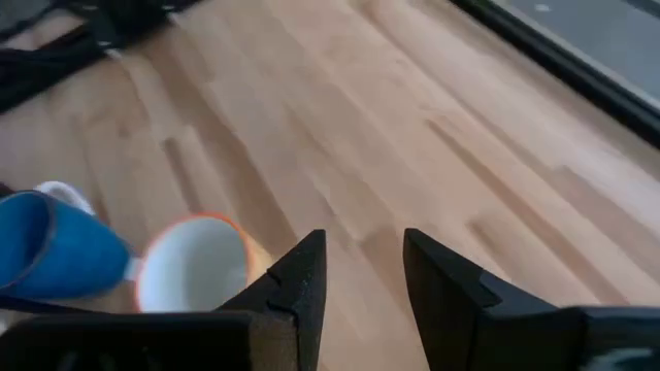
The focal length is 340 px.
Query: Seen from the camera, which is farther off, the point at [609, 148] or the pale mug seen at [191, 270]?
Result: The point at [609, 148]
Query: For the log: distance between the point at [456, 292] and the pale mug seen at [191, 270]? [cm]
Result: 24.1 centimetres
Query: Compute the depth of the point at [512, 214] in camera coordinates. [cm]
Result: 30.6 centimetres
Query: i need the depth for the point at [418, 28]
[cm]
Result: 42.2 centimetres
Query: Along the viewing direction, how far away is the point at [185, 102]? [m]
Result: 0.442 metres
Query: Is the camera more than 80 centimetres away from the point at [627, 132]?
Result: No
